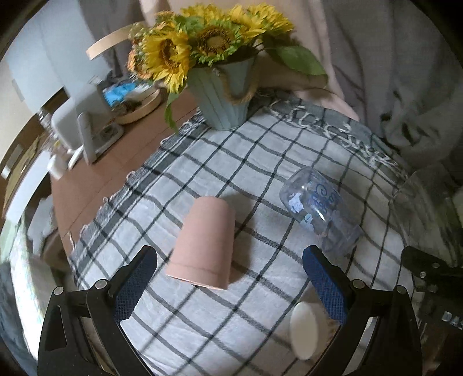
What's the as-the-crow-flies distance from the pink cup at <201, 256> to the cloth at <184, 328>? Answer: around 12.3 cm
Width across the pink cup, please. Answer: around 6.4 cm
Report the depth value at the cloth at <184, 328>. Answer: around 18.6 cm
